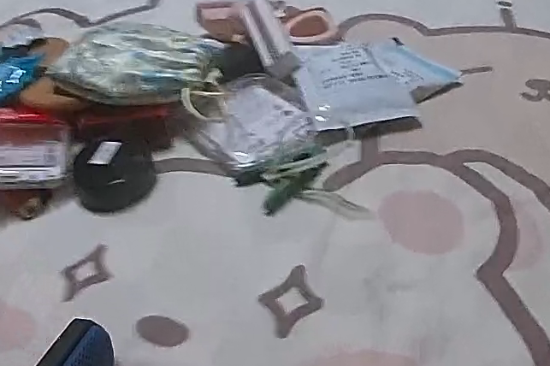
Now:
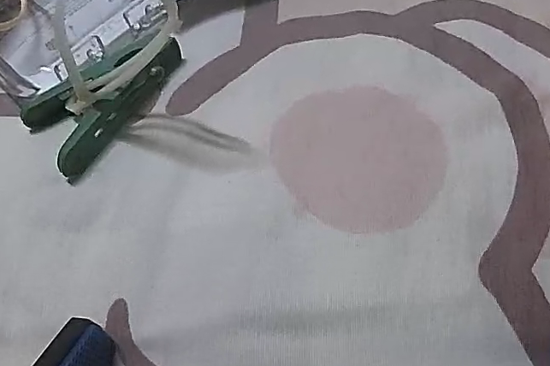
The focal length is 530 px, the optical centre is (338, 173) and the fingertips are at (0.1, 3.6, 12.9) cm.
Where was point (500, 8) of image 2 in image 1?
[500, 157]
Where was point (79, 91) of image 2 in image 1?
[271, 169]
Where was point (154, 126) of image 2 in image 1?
[316, 194]
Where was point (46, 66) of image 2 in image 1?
[243, 151]
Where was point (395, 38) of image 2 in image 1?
[442, 168]
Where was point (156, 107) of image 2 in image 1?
[316, 184]
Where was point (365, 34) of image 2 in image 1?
[426, 164]
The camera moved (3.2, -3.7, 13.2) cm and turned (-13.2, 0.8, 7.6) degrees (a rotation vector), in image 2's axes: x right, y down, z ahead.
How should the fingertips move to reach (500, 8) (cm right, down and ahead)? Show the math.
In image 1: (500, 157)
Lens distortion: too large to triangulate
Depth by eye: about 16.2 cm
Right of the camera: about 5.3 cm
Down from the camera: about -5.4 cm
From the fingertips = (right, down, depth) - fingertips = (5.3, -5.4, 16.2) - (0.1, 3.6, 12.9) = (5.2, -9.0, 3.3) cm
Between the fingers? no
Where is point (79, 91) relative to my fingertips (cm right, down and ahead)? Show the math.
In image 1: (271, 169)
Lens distortion: too large to triangulate
Depth by eye: about 14.0 cm
Right of the camera: about -7.6 cm
Down from the camera: about -2.4 cm
From the fingertips = (right, down, depth) - fingertips = (-7.6, -2.4, 14.0) - (0.1, 3.6, 12.9) = (-7.7, -6.0, 1.1) cm
Between the fingers? no
